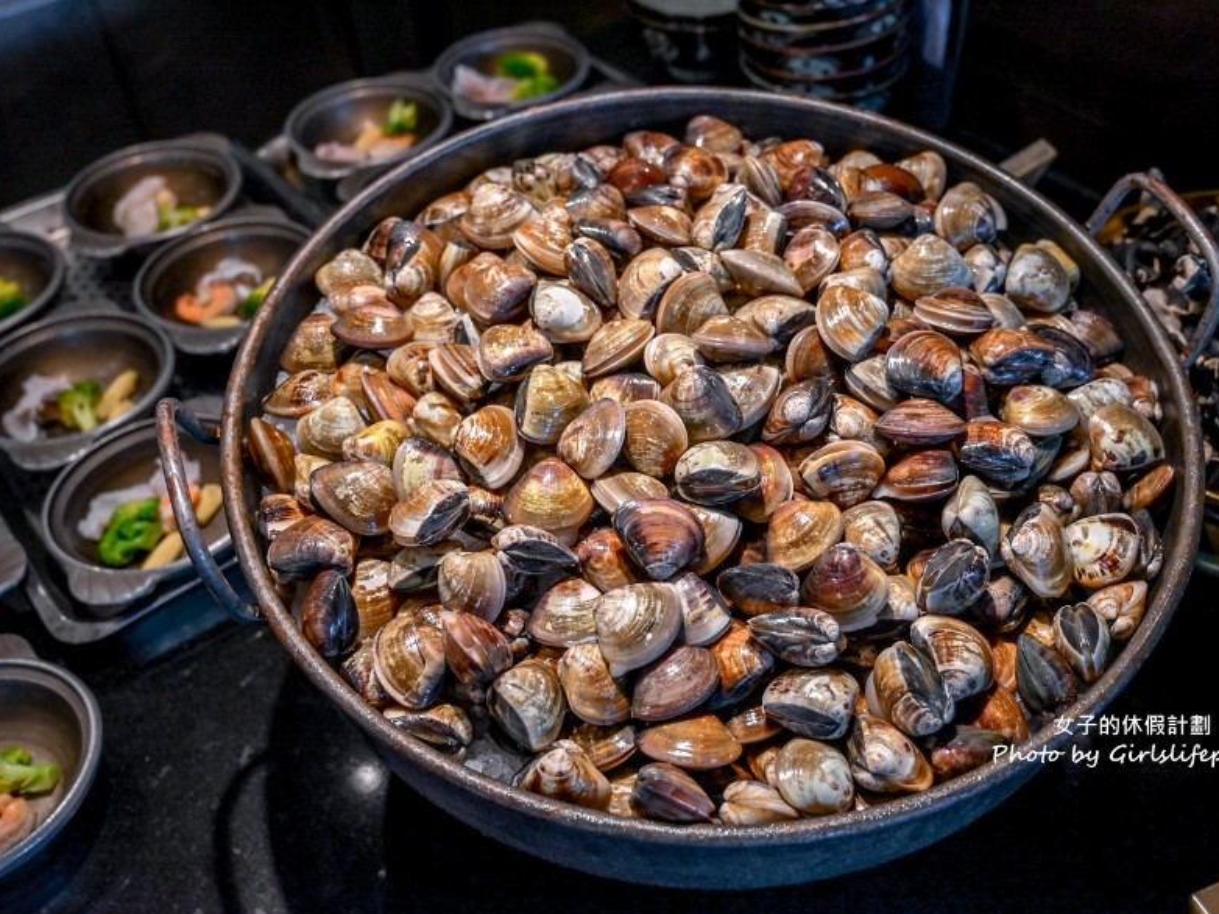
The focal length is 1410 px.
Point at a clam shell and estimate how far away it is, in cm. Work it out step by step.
Location: (691, 743)
Edges: (636, 740), (741, 746)
Size in pixels = √((741 - 636)² + (746 - 740)²) = 105 px
Actual size ≈ 3.5 cm
Distance from the camera = focal length × actual size / size in pixels = 1410 × 3.5 / 105 = 47.0 cm
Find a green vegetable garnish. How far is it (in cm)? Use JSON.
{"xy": [13, 774], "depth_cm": 59.4}
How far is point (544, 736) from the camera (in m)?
0.475
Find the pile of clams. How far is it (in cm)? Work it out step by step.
Location: (714, 478)
Edges: (247, 446), (1163, 503)
Size in pixels = √((1163 - 247)² + (503 - 446)²) = 918 px
Actual size ≈ 33.6 cm
Distance from the camera = focal length × actual size / size in pixels = 1410 × 33.6 / 918 = 51.6 cm
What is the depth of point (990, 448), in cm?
50.7
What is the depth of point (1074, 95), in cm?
77.6
